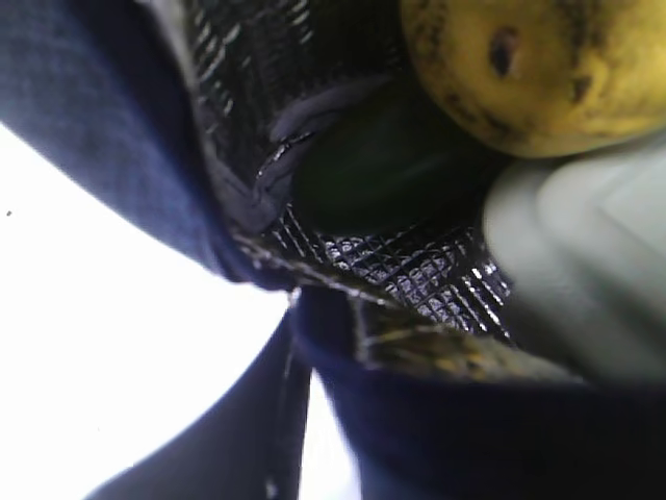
estimated 3D distance, the spot at pixel (455, 273) to the spot at pixel (41, 229) ... 17.6 centimeters
the spot at pixel (445, 155) camera range ... 14.4 centimeters
measured depth of the spot at pixel (411, 174) ... 14.9 centimeters
proximity winner the spot at pixel (69, 368) vs the spot at pixel (39, 216) ... the spot at pixel (69, 368)
viewer distance to the spot at pixel (41, 229) ... 22.3 centimeters
